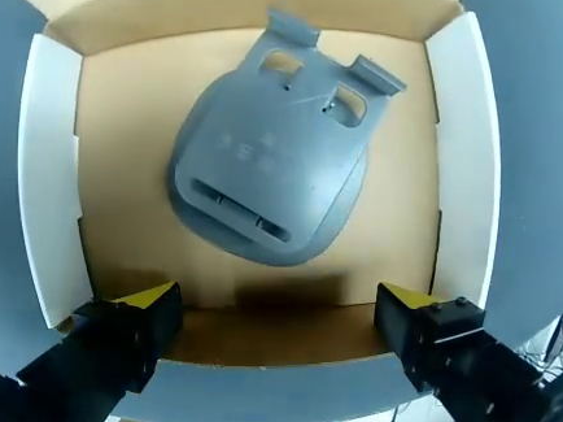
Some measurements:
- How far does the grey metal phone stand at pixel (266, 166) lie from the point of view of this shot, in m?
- 0.103 meters
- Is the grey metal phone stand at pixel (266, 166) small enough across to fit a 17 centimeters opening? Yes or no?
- yes
